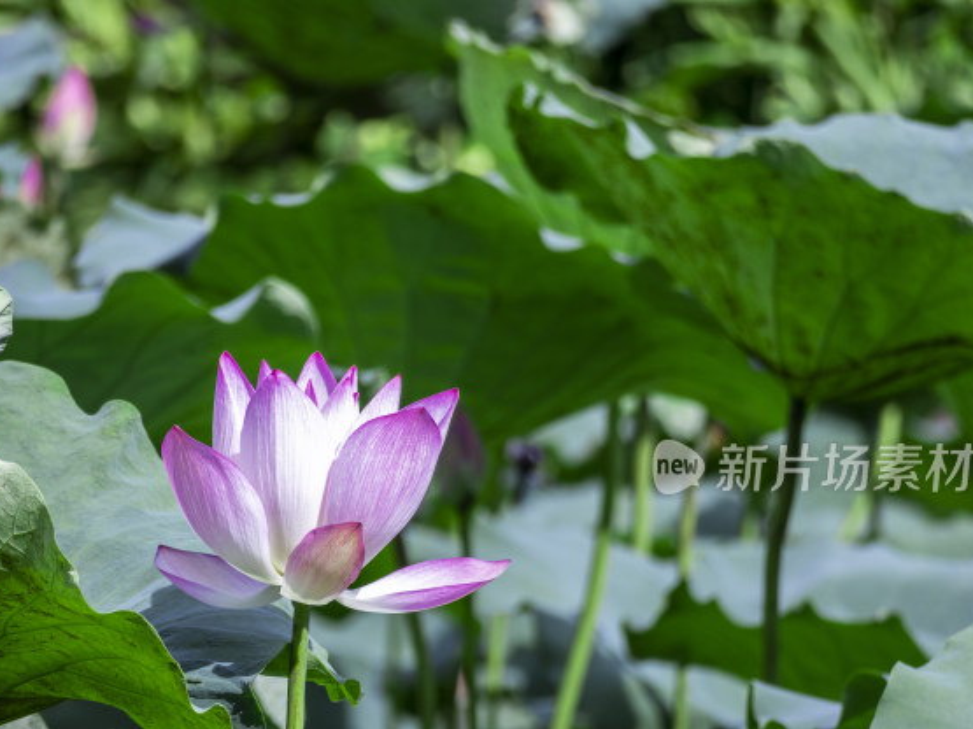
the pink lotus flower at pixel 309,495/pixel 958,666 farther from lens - pixel 958,666
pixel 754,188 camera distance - 6.2 feet
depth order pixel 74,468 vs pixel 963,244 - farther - pixel 963,244
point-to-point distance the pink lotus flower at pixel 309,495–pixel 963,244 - 2.6 feet
